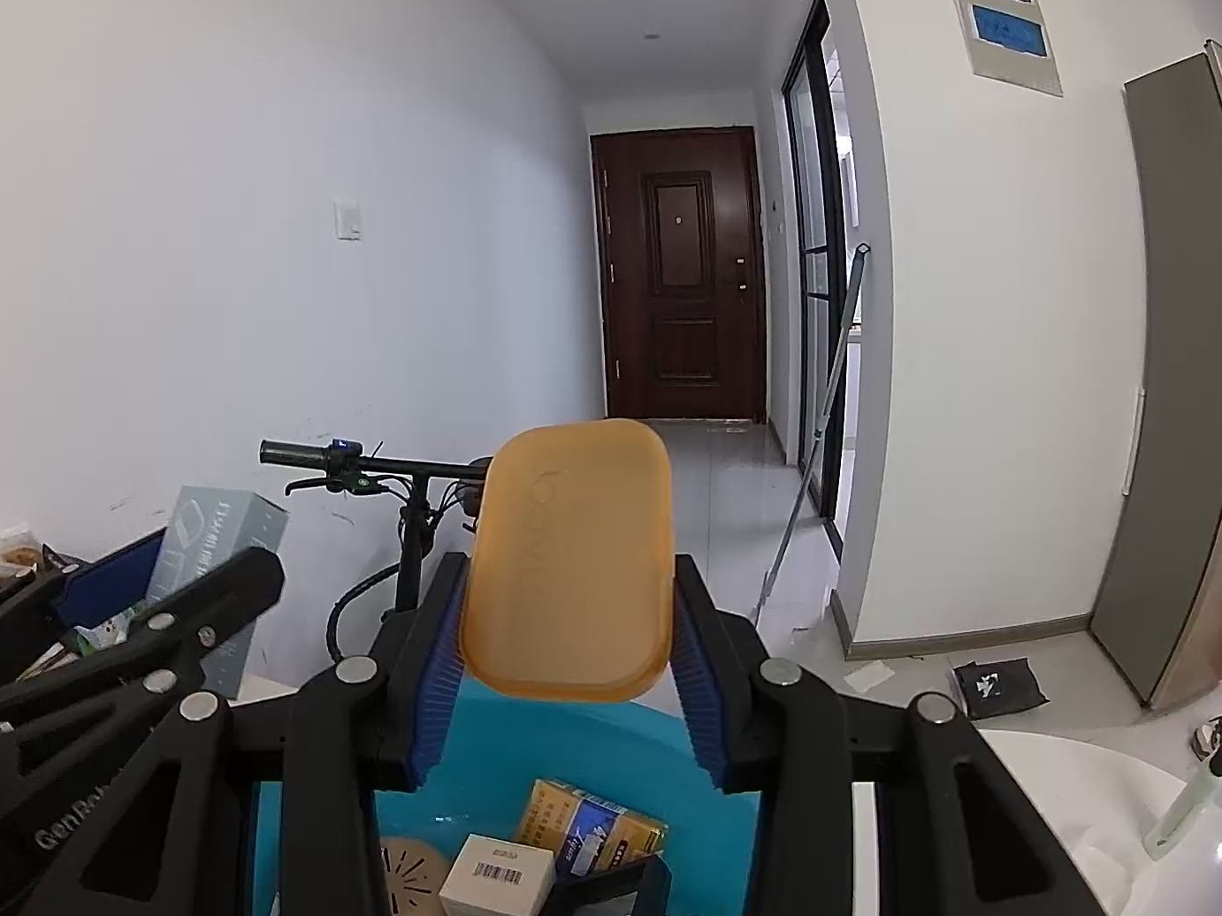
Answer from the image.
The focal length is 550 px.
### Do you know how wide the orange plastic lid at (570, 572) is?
Roughly 3.7 cm.

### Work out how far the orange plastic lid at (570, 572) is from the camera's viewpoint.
Somewhere near 9.6 cm.

